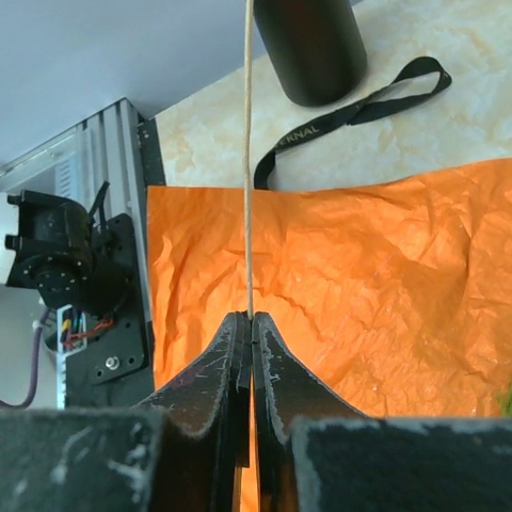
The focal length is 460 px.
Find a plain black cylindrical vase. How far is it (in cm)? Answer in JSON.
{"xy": [307, 27], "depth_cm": 43.5}
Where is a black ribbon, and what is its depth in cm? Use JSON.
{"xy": [364, 111], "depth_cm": 49.0}
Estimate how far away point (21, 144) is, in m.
0.696
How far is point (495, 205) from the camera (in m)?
0.395
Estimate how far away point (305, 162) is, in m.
0.496
